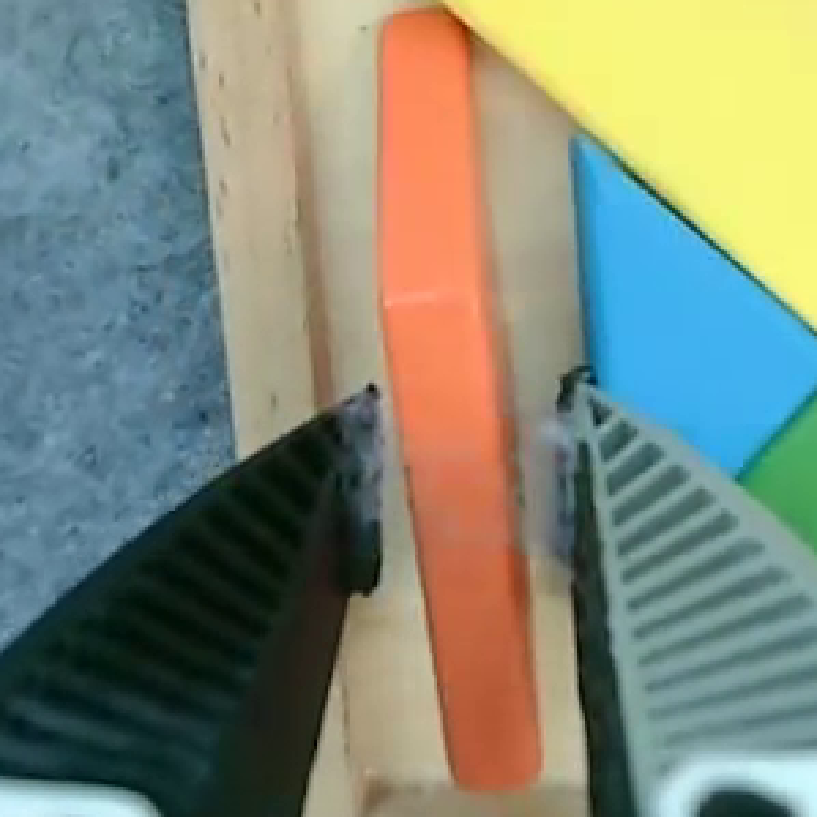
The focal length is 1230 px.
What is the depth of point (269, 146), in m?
0.126
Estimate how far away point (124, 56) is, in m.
0.133
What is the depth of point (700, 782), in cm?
7.7
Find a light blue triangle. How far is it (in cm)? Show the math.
Location: (695, 345)
Opposite edges: (597, 381), (713, 247)
Apparent span = √((713 − 597)² + (381 − 247)²) = 177 px
Actual span ≈ 1.8 cm
Depth = focal length × actual span / apparent span = 1230 × 1.8 / 177 = 12.5 cm
